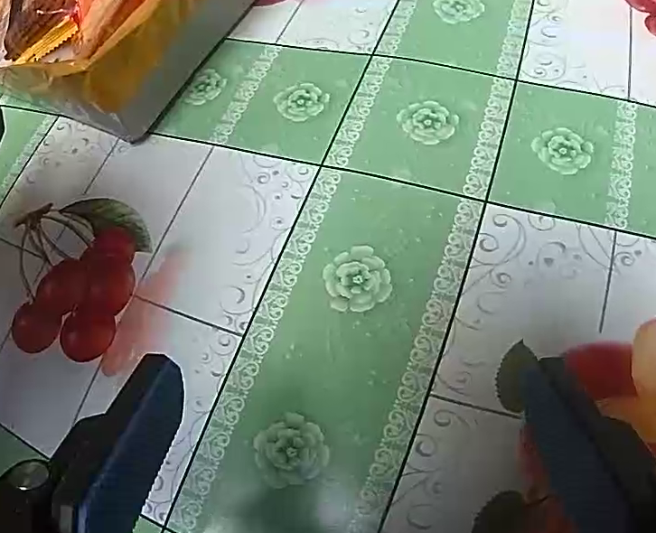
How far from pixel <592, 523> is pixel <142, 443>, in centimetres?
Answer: 7.9 cm
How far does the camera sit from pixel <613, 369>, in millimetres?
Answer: 150 mm
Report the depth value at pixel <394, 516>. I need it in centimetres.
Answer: 14.6 cm
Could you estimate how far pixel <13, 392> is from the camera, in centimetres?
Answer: 18.5 cm
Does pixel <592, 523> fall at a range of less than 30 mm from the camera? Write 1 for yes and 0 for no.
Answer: 0
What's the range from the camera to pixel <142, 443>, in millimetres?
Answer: 95 mm
